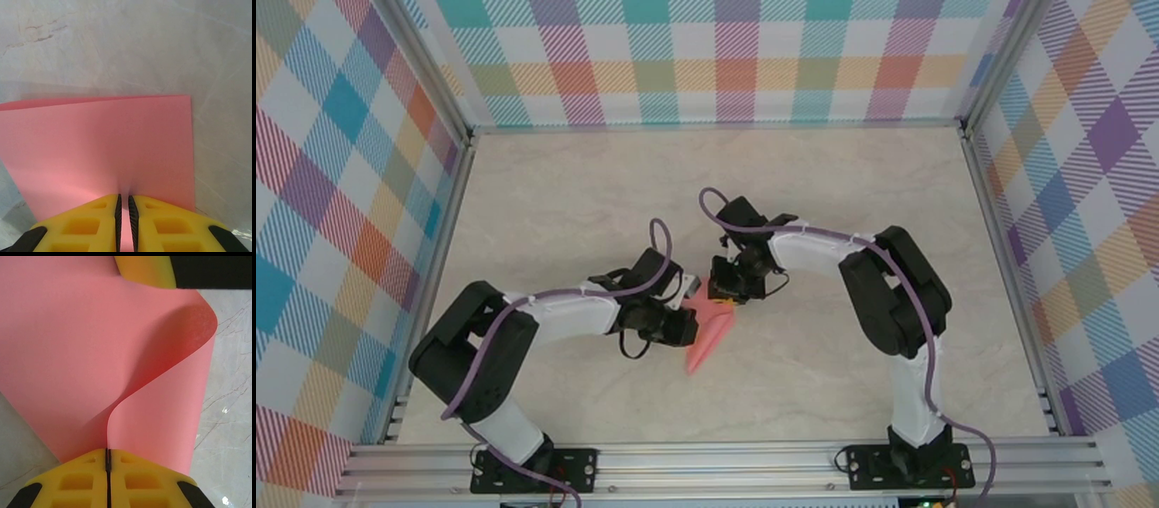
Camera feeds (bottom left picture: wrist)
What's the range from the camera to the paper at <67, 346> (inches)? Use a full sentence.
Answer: The distance from the camera to the paper at <67, 346> is 3.1 inches.
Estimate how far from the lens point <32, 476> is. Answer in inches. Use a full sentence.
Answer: The distance between the lens and point <32, 476> is 3.1 inches.
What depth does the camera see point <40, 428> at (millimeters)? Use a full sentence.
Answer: The range from the camera to point <40, 428> is 77 millimeters.
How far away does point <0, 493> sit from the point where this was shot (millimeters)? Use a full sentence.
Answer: Point <0, 493> is at a depth of 73 millimeters.
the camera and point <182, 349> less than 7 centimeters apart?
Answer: No.
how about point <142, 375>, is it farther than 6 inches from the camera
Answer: No.
